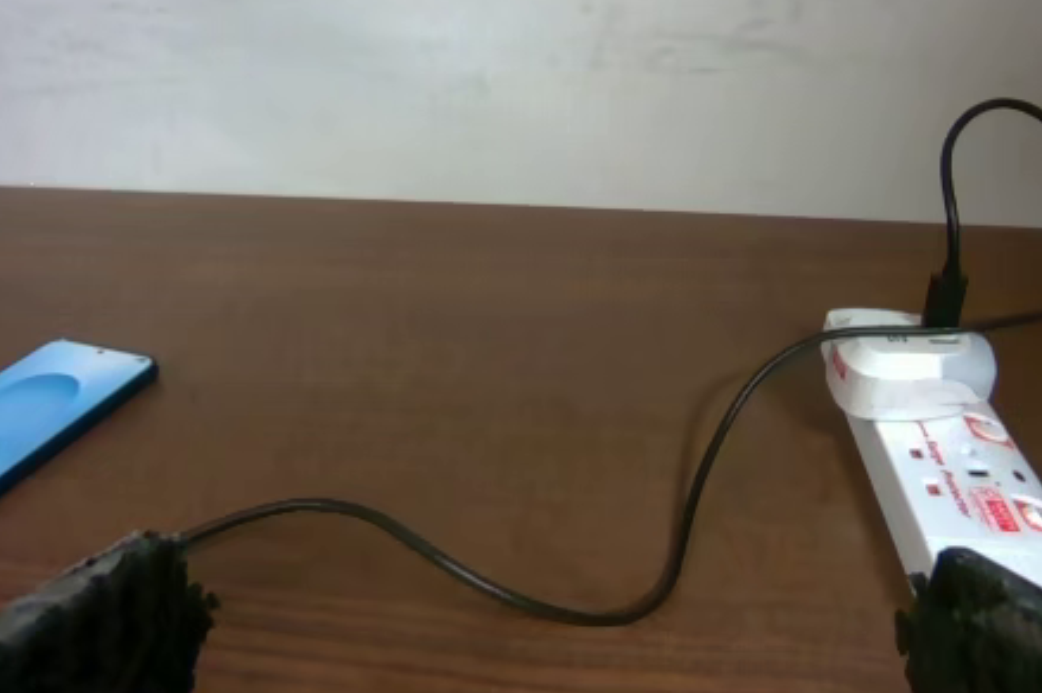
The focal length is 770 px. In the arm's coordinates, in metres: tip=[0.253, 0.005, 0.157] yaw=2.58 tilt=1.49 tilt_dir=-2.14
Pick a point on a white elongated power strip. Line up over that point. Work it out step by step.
White elongated power strip: at (960, 490)
Where the gripper would land: below the image
Error right in the image ≈ 0.166 m
Error up in the image ≈ 0.172 m
Image right, in the arm's axes = (cos(yaw), sin(yaw)) = (cos(2.58), sin(2.58)) = (-0.846, 0.533)
Image up, in the arm's axes = (-sin(yaw), cos(yaw)) = (-0.533, -0.846)
Move = error right × image right + error up × image up = 0.166 × (-0.846, 0.533) + 0.172 × (-0.533, -0.846) = (-0.232, -0.057) m
Goal = tip + move = (0.253, 0.005) + (-0.232, -0.057) = (0.021, -0.052) m
Distance to move = √((-0.232)² + (-0.057)²) = 0.239 m
Lined up to begin with (within 0.02 m)? 0.239 ≥ 0.02, so no
